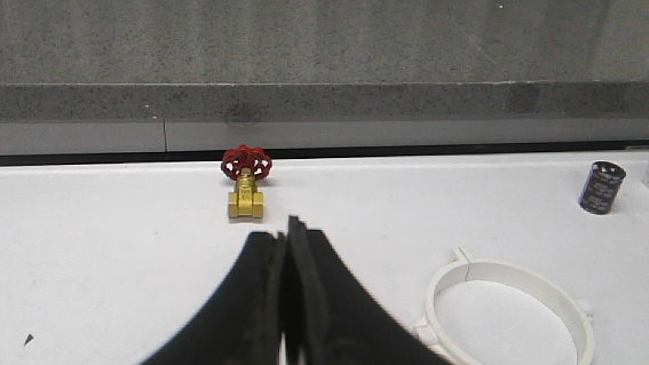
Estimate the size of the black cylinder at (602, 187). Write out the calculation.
True size ≈ 5.4 cm
Edges: (593, 213), (611, 162)
Size in pixels = √((611 - 593)² + (213 - 162)²) = 54 px
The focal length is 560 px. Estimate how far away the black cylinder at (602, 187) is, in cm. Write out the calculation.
Depth = focal length × true size / size in pixels = 560 × 5.4 / 54 = 56.0 cm
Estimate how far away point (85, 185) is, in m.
0.574
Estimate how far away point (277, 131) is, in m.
0.609
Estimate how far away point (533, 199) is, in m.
0.574
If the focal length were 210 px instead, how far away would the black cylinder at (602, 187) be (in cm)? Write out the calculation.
Depth = focal length × true size / size in pixels = 210 × 5.4 / 54 = 21.0 cm
